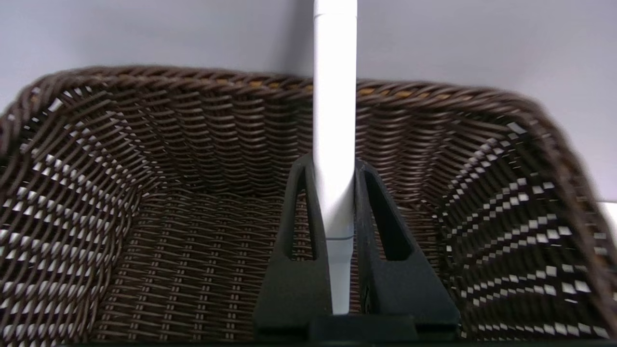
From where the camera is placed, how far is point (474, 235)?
193mm

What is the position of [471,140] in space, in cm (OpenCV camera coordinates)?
(9.6, -2.1, 18.2)

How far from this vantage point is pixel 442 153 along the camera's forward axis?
20.0 cm

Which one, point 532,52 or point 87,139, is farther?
point 87,139

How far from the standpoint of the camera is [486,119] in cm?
17.1

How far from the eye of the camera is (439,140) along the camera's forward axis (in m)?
0.192

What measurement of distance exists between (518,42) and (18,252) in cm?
27.9

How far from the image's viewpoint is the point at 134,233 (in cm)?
23.0

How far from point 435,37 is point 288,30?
0.075m

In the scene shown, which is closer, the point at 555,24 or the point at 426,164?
the point at 555,24

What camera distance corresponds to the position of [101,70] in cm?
18.8

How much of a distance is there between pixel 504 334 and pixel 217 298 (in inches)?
6.67

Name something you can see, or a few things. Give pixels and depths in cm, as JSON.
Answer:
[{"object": "slim white marker pen", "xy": [334, 121], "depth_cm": 13.7}]

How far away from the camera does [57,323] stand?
0.590ft

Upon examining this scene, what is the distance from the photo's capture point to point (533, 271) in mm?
149

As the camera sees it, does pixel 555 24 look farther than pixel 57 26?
No

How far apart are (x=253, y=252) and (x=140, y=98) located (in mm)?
126

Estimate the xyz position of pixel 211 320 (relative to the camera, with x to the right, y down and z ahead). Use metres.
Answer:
(-0.062, 0.094, 0.199)
